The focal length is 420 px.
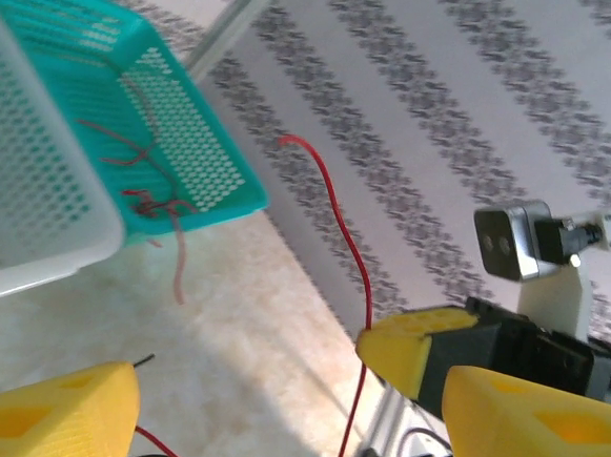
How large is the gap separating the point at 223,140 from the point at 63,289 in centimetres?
29.8

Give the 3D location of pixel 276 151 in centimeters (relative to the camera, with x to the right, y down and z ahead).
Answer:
(-5.9, -15.2, 82.4)

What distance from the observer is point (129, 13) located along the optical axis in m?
0.574

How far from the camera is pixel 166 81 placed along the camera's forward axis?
1.982ft

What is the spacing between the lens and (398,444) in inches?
26.41

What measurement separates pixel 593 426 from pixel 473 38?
0.708 meters

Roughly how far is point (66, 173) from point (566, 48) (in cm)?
67.8

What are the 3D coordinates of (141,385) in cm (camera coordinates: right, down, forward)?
(-15.9, 15.1, 38.9)

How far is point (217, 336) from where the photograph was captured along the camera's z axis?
19.81 inches

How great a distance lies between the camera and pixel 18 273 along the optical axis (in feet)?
0.827

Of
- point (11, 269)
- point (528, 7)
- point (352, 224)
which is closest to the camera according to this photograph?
point (11, 269)

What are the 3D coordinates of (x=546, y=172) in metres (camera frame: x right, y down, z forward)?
(0.372, -0.086, 0.652)

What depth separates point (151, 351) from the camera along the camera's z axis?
420mm

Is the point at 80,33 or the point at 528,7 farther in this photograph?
the point at 528,7

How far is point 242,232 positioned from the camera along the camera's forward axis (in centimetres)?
67.9

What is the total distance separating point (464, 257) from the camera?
0.719m

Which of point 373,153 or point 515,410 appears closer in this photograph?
point 515,410

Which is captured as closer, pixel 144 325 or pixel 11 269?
pixel 11 269

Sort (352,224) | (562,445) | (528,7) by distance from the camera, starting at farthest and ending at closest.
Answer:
(352,224) → (528,7) → (562,445)

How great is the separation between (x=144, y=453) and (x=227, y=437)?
100 millimetres

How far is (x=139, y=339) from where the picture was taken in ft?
1.365

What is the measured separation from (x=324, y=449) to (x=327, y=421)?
0.136 feet

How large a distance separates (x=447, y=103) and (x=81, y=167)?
568mm
